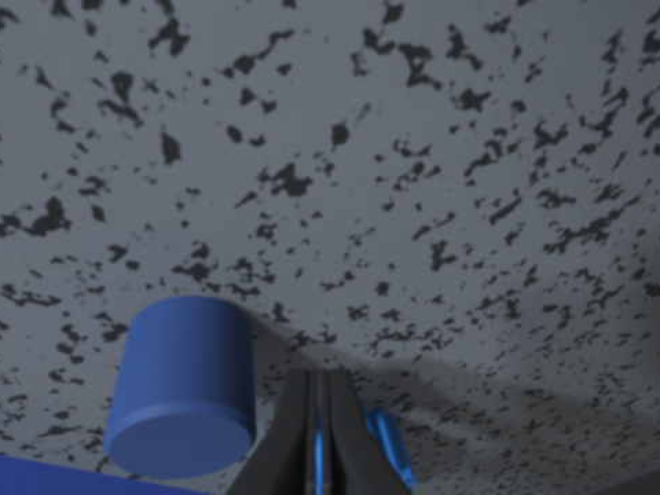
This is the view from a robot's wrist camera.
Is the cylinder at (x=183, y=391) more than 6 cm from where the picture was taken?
yep
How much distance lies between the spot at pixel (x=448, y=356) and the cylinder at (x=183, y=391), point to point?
approximately 9.1 cm
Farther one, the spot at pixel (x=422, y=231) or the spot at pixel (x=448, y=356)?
the spot at pixel (x=448, y=356)
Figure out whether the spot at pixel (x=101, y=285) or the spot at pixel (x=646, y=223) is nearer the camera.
the spot at pixel (x=101, y=285)
